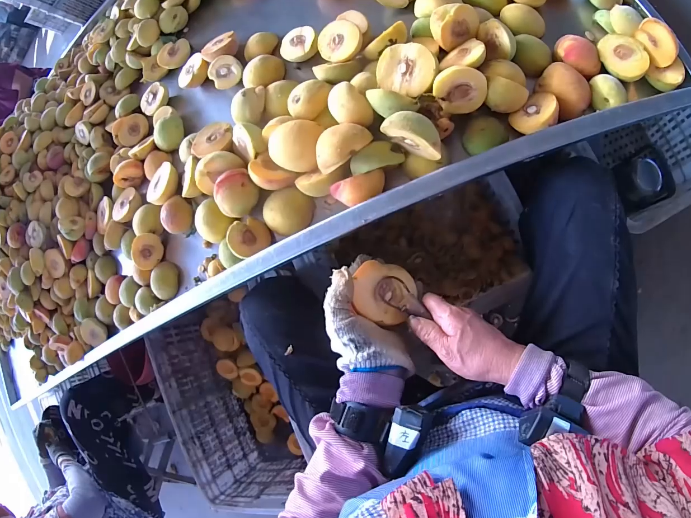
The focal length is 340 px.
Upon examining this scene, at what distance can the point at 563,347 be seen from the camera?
297 millimetres

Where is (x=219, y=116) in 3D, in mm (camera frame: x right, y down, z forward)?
(-205, -233, 498)

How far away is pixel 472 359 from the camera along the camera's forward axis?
0.931 feet

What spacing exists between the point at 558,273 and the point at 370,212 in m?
0.21

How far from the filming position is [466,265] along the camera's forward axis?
552 millimetres

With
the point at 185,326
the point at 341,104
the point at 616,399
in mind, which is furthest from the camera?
the point at 185,326

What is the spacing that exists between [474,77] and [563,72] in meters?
0.11

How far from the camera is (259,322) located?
1.298ft

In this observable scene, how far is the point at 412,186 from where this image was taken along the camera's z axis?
1.084 ft

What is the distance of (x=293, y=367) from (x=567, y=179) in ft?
1.20

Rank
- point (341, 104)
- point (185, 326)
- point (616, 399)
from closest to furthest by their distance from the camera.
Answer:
point (616, 399)
point (341, 104)
point (185, 326)

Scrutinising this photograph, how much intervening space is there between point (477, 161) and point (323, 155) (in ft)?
0.50

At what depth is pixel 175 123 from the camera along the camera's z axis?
1.591 feet

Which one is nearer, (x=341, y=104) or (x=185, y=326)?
(x=341, y=104)

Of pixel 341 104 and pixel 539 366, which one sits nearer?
pixel 539 366

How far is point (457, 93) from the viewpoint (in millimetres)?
310

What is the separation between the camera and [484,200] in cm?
56.1

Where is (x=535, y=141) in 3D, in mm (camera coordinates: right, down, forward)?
(184, -120, 288)

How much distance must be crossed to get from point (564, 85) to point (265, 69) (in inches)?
15.01

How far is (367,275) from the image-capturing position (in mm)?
357

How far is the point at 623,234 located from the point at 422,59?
0.28 metres

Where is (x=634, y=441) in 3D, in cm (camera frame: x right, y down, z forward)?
(25.1, 15.2, 18.6)

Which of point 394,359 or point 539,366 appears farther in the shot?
point 394,359
